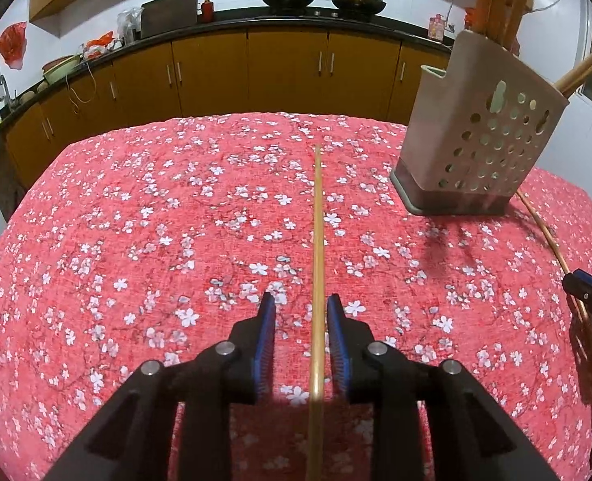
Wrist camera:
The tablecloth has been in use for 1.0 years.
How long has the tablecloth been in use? The tablecloth has been in use for 1.0 years.
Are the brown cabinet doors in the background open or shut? They are shut.
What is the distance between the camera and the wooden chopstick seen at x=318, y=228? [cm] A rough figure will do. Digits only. 16
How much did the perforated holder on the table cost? Can't tell from the photo.
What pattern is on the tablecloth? Small white flowers.
